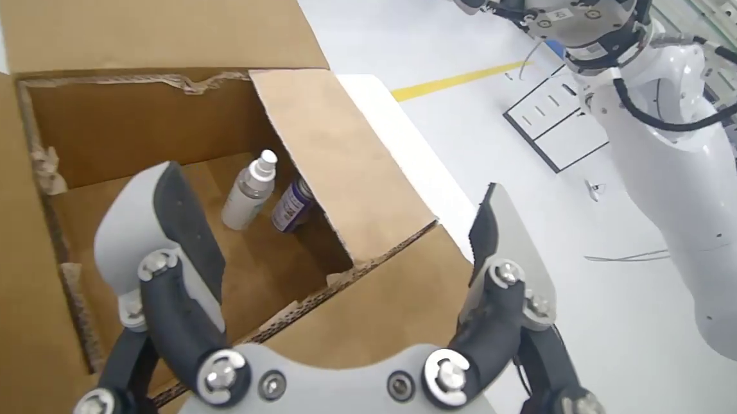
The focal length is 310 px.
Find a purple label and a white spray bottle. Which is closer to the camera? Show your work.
Purple label: at (289, 210), depth ≈ 36.4 cm
White spray bottle: at (246, 191), depth ≈ 31.0 cm
Compare the depths: 31.0 < 36.4
Answer: white spray bottle
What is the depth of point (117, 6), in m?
0.252
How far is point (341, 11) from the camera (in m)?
2.328
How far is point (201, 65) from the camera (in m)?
0.284
